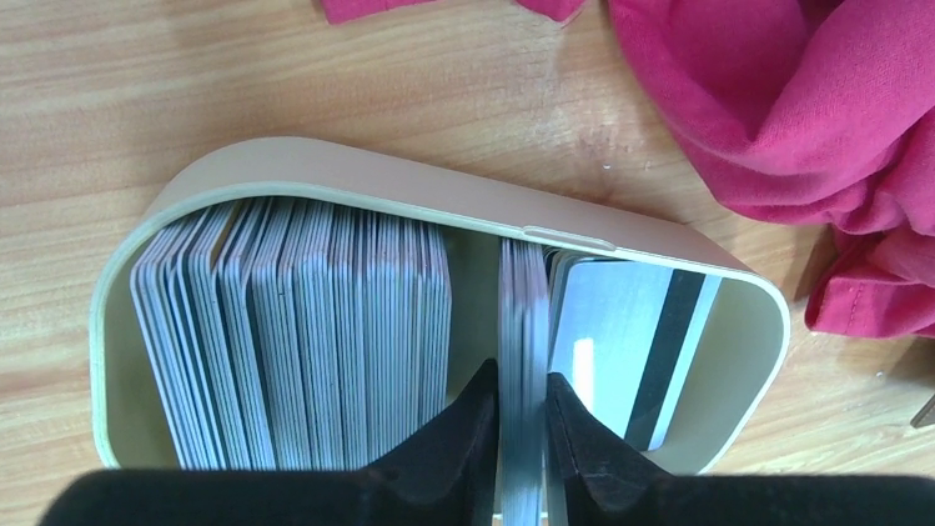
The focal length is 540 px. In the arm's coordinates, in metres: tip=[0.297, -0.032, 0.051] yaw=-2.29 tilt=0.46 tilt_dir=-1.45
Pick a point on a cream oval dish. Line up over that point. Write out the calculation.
Cream oval dish: at (363, 170)
Spot straight below the gripper: (501, 325)
Offset right in the image ≈ -0.035 m
Offset up in the image ≈ 0.055 m
Image right, in the arm's axes = (cos(yaw), sin(yaw)) = (cos(-2.29), sin(-2.29)) = (-0.659, -0.752)
Image up, in the arm's axes = (-sin(yaw), cos(yaw)) = (0.752, -0.659)
Move = offset right × image right + offset up × image up = -0.035 × (-0.659, -0.752) + 0.055 × (0.752, -0.659) = (0.064, -0.010) m
Goal = tip + move = (0.297, -0.032) + (0.064, -0.010) = (0.361, -0.042) m
Distance to move = √(0.064² + (-0.010)²) = 0.065 m
Already lined up (within 0.02 m)? 0.065 ≥ 0.02, so no
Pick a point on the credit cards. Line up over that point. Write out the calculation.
Credit cards: at (301, 339)
Spot straight below the gripper: (501, 325)
Offset right in the image ≈ -0.051 m
Offset up in the image ≈ 0.032 m, after correcting for the viewing angle (in raw pixels, the point is below the landing spot)
Image right, in the arm's axes = (cos(yaw), sin(yaw)) = (cos(-2.29), sin(-2.29)) = (-0.659, -0.752)
Image up, in the arm's axes = (-sin(yaw), cos(yaw)) = (0.752, -0.659)
Move = offset right × image right + offset up × image up = -0.051 × (-0.659, -0.752) + 0.032 × (0.752, -0.659) = (0.058, 0.017) m
Goal = tip + move = (0.297, -0.032) + (0.058, 0.017) = (0.355, -0.015) m
Distance to move = √(0.058² + 0.017²) = 0.060 m
Already lined up (within 0.02 m)? 0.060 ≥ 0.02, so no
